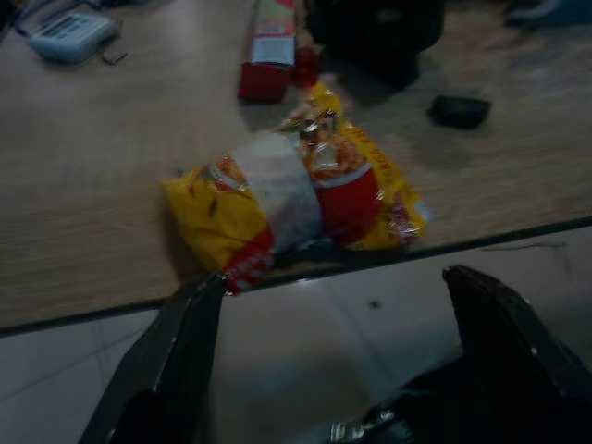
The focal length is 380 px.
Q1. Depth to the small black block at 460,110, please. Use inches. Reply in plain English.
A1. From where the picture was taken, the small black block at 460,110 is about 11.4 inches away.

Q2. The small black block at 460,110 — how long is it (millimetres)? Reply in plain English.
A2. Tip to tip, the small black block at 460,110 measures about 44 millimetres.

